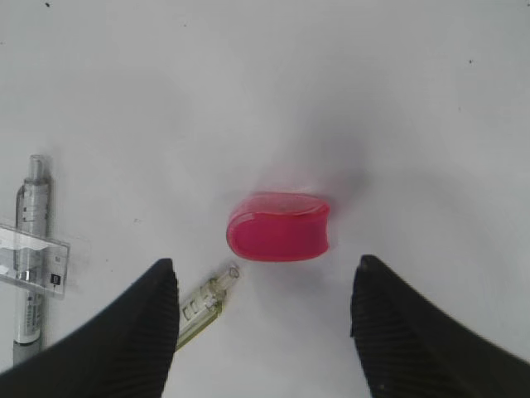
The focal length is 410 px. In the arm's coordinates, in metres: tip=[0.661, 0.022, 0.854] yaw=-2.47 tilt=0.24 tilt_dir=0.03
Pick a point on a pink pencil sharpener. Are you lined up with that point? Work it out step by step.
Pink pencil sharpener: pixel (279, 226)
Spot straight below the gripper: (277, 230)
Error right in the picture ~ 0.001 m
Error up in the picture ~ 0.001 m
Picture right, in the arm's axes = (cos(yaw), sin(yaw)) = (cos(-2.47), sin(-2.47)) = (-0.783, -0.622)
Picture up, in the arm's axes = (-sin(yaw), cos(yaw)) = (0.622, -0.783)
Move = error right * picture right + error up * picture up = 0.001 * (-0.783, -0.622) + 0.001 * (0.622, -0.783) = (0.000, -0.001) m
Target = tip + move = (0.661, 0.022) + (0.000, -0.001) = (0.661, 0.021) m
Length of the move = sqrt(0.000**2 + (-0.001)**2) = 0.001 m
Lined up (within 0.02 m)? 0.001 < 0.02, so yes
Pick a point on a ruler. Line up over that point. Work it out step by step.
Ruler: pixel (33, 258)
Spot straight below the gripper: (277, 230)
Error right in the picture ~ -0.120 m
Error up in the picture ~ -0.031 m
Picture right, in the arm's axes = (cos(yaw), sin(yaw)) = (cos(-2.47), sin(-2.47)) = (-0.783, -0.622)
Picture up, in the arm's axes = (-sin(yaw), cos(yaw)) = (0.622, -0.783)
Move = error right * picture right + error up * picture up = -0.120 * (-0.783, -0.622) + (-0.031) * (0.622, -0.783) = (0.075, 0.099) m
Target = tip + move = (0.661, 0.022) + (0.075, 0.099) = (0.736, 0.121) m
Length of the move = sqrt(0.075**2 + 0.099**2) = 0.124 m
Lined up already (within 0.02 m)? 0.124 >= 0.02, so no
